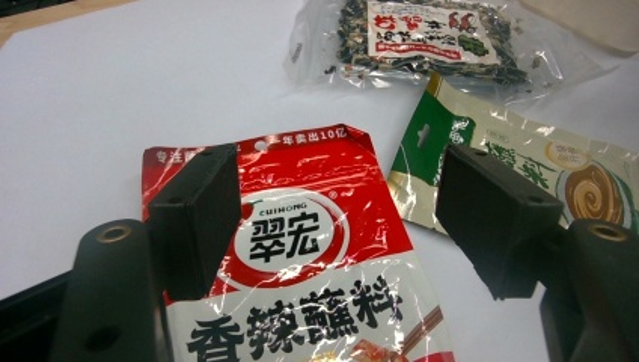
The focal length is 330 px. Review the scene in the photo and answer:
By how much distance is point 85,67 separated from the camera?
286 millimetres

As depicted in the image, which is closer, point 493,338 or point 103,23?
point 493,338

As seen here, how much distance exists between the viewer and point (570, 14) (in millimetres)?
354

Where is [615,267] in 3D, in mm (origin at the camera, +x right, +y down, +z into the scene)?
(55, 16, 61)

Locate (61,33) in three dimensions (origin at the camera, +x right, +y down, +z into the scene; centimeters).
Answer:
(-24.8, -14.2, 31.1)

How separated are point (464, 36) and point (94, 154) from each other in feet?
1.099

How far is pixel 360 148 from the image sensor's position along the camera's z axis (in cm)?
23.5

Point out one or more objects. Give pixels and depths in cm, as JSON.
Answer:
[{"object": "red packet", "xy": [302, 249], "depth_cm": 19.6}]

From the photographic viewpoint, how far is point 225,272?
0.183 meters

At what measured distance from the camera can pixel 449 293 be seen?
0.624 ft

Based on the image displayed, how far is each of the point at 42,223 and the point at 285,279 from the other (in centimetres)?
15.5

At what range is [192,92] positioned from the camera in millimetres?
275

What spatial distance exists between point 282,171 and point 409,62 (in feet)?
0.512

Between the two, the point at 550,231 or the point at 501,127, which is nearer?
the point at 550,231

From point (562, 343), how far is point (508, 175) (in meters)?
0.041

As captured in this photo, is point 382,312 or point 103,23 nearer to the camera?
point 382,312

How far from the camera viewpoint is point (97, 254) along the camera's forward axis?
2.63 inches

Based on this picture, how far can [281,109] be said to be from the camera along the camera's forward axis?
10.58 inches
